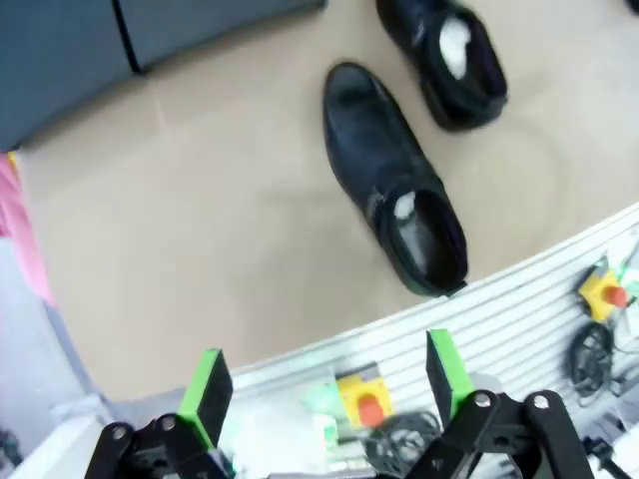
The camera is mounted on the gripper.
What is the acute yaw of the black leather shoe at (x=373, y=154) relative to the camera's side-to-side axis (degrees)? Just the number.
67
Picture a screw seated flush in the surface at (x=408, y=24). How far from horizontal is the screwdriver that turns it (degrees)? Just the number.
22
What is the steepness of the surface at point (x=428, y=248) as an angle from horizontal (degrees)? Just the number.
25
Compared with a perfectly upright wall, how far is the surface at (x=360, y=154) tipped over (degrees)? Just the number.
47
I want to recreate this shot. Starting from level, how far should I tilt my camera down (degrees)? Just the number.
84
